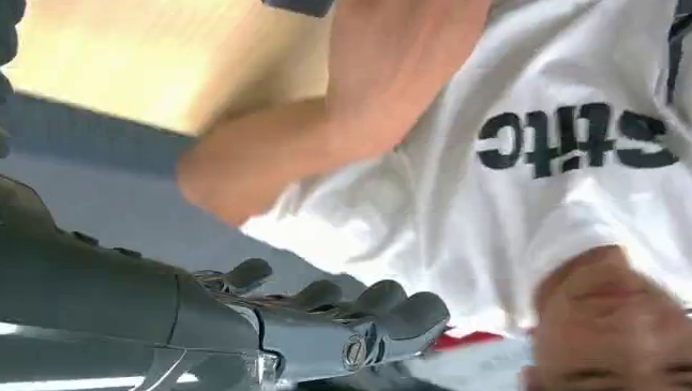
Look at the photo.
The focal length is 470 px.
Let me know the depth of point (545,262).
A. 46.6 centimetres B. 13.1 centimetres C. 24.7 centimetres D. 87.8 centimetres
A
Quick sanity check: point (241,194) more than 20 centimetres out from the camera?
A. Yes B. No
A
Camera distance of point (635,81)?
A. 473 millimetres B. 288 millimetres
A
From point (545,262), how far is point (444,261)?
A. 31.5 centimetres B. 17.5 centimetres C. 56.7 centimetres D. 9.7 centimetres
D
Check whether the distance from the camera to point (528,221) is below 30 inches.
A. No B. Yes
B
